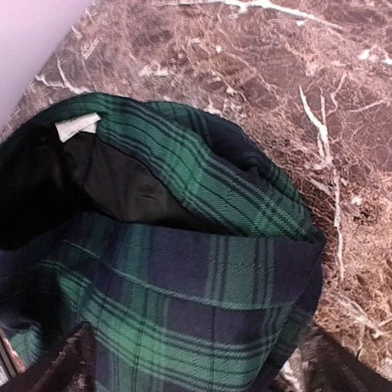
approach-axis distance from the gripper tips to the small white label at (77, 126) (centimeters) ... 15
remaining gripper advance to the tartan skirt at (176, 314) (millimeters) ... 46
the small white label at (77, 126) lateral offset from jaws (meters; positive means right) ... -0.10
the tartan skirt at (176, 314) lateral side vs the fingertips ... left
